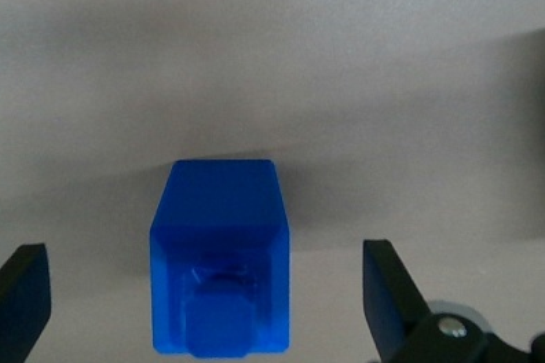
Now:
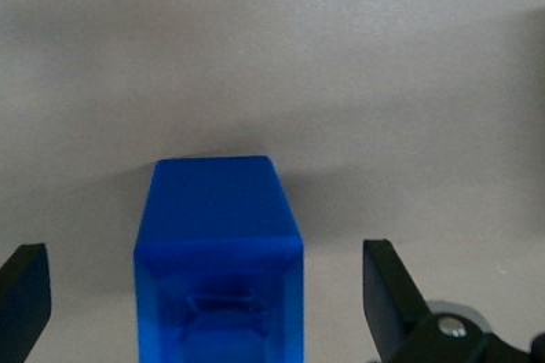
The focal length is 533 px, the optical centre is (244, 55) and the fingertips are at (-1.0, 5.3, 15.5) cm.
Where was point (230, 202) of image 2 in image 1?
[234, 196]
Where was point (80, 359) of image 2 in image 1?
[103, 332]
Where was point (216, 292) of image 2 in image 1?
[217, 266]
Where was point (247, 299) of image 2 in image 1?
[241, 273]
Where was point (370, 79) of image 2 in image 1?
[362, 94]
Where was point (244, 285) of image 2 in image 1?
[239, 261]
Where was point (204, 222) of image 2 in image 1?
[210, 210]
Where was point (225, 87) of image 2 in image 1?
[234, 98]
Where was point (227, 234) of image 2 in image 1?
[228, 219]
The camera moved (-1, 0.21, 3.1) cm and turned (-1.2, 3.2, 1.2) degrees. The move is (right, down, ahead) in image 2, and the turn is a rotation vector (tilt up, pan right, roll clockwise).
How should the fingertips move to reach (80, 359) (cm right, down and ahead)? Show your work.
Same point in image 1: (103, 332)
Lens distortion: small
With the camera's turn undone = (103, 332) rotated by (1.2, -3.2, -1.2) degrees = (78, 326)
Disparity in y = 326 − 359 = -33 px
Pixels from centre = 326 − 55 = 271 px
Depth = (focal length × move down − pixels from centre × move ahead) / disparity = (533 × 0.21 − 271 × 3.1) / (-33) = (111.93 − 840.1) / (-33) = -728.17 / (-33) = 22.1 cm
Right of the camera ≈ -6.9 cm
Down from the camera ≈ 12.8 cm
Offset = (right, down, depth) − fingertips = (-6.9, 12.8, 22.1) − (-1.0, 5.3, 15.5) = (-5.9, 7.5, 6.6) cm
Between the fingers? no
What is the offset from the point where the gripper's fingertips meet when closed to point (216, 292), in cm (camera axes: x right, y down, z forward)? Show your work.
Same point in image 1: (217, 266)
Lens distortion: small
With the camera's turn undone = (217, 266) rotated by (1.2, -3.2, -1.2) degrees = (192, 255)
Disparity in y = 255 − 292 = -37 px
Pixels from centre = 255 − 55 = 200 px
Depth = (focal length × move down − pixels from centre × move ahead) / disparity = (533 × 0.21 − 200 × 3.1) / (-37) = (111.93 − 620) / (-37) = -508.07 / (-37) = 13.7 cm
Right of the camera = (x − centre x) × depth / focal length = (216 − 244) × 13.7 / 533 = -0.7 cm
Down from the camera = (y − centre y) × depth / focal length = (292 − 55) × 13.7 / 533 = 6.1 cm
Offset = (right, down, depth) − fingertips = (-0.7, 6.1, 13.7) − (-1.0, 5.3, 15.5) = (0.3, 0.8, -1.8) cm
Between the fingers? yes
